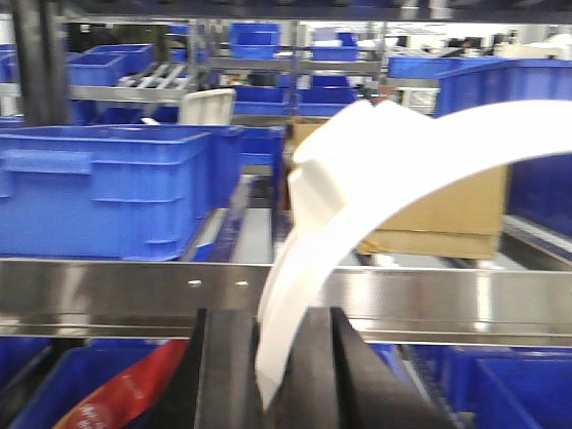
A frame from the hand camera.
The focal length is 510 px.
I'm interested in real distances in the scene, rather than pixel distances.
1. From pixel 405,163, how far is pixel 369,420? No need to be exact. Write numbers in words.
five centimetres
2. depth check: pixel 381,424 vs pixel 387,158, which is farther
pixel 387,158
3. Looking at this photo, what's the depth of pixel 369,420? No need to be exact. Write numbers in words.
eight centimetres
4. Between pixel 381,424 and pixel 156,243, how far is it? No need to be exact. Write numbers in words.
sixty-two centimetres
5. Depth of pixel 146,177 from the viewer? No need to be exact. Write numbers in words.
sixty-five centimetres
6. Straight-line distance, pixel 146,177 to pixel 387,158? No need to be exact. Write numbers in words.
fifty-eight centimetres
